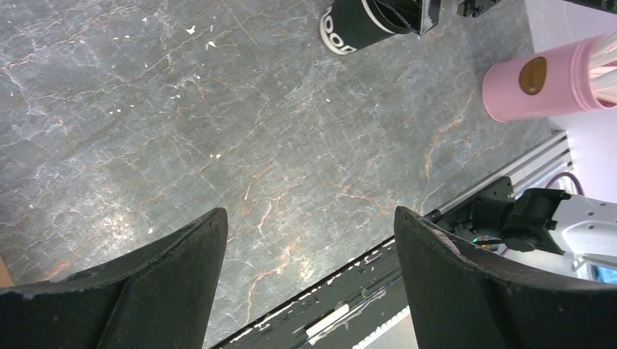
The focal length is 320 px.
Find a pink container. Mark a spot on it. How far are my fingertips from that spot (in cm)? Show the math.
Where the fingertips would meet: pixel (309, 214), depth: about 14.9 cm
Pink container: pixel (542, 80), depth: about 46.0 cm
Forward = object depth - fingertip depth = 46.0 - 14.9 = 31.1 cm
Right of the fingertips: about 34.0 cm
Down from the fingertips: about -15.9 cm
Distance = sqrt(forward^2 + right^2 + down^2) = sqrt(31.1^2 + 34.0^2 + (-15.9)^2) = 48.7 cm
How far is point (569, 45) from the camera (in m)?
0.446
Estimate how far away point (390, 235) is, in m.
0.482
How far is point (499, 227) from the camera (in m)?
0.488
